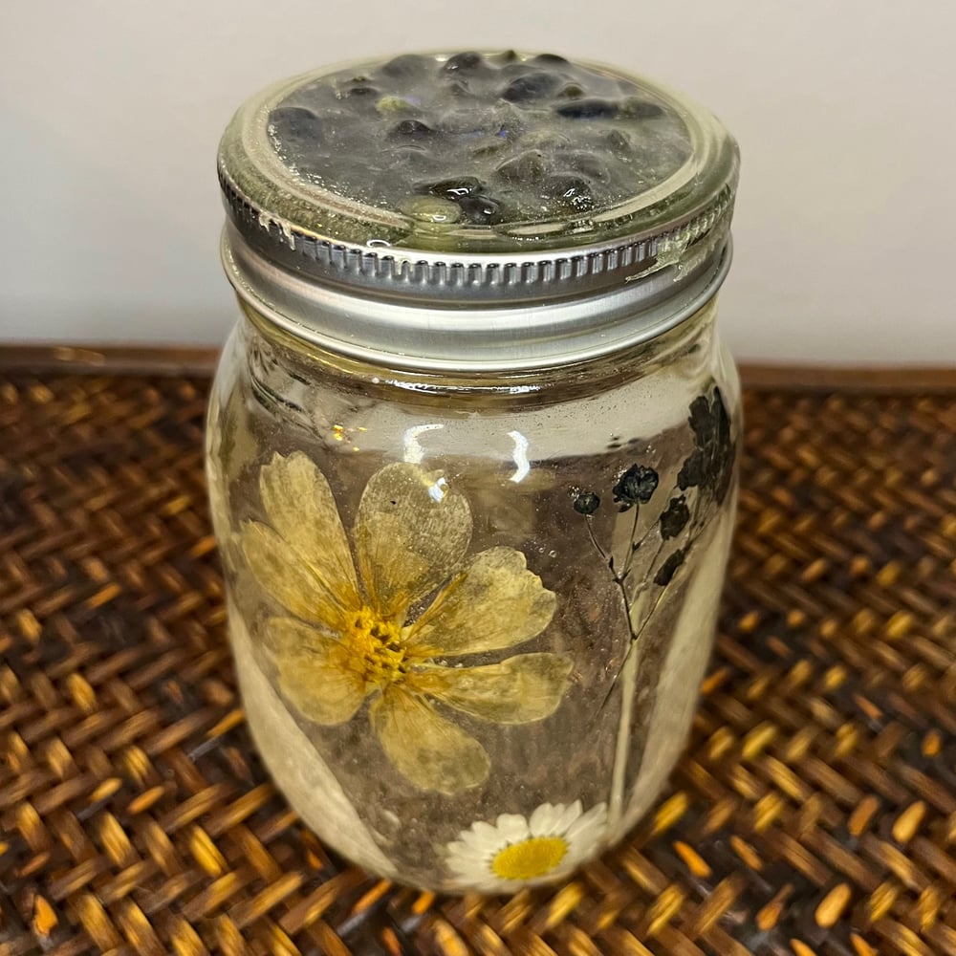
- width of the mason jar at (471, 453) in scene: 79 millimeters
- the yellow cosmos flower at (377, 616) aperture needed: 53 millimeters
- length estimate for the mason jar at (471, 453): 124 millimeters
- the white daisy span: 28 millimeters
